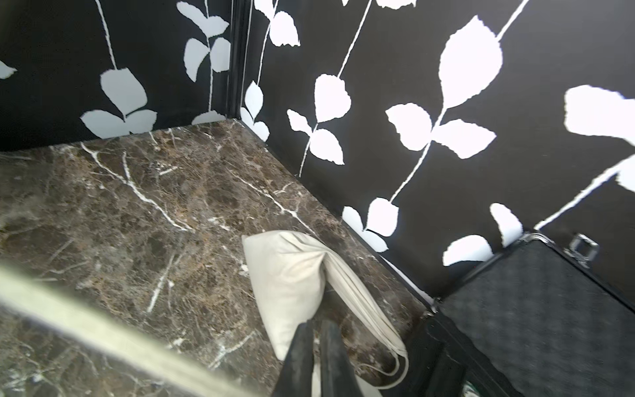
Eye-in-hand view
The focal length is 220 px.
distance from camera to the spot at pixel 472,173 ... 36.8 cm
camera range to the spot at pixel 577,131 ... 28.0 cm
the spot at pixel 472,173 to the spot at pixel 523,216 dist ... 9.3 cm
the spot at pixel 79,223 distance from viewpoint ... 34.3 cm
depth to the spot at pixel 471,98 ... 33.6 cm
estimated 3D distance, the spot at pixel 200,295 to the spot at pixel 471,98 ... 49.6 cm
